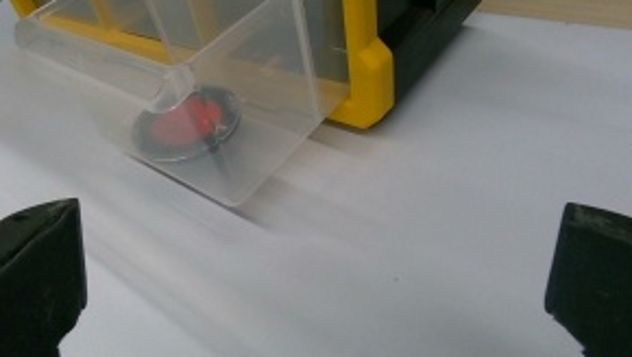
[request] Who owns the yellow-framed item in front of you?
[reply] Can't tell from the photo.
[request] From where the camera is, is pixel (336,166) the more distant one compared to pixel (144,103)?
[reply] yes
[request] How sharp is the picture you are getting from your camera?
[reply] It is somewhat soft and grainy, with little fine detail.
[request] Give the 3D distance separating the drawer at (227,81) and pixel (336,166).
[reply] 9.5 centimetres
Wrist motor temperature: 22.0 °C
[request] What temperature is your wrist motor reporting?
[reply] 22.0 °C
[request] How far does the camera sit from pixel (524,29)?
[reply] 33.5 centimetres
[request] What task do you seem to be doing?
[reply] Possibly putting something in a drawer or taking it out.
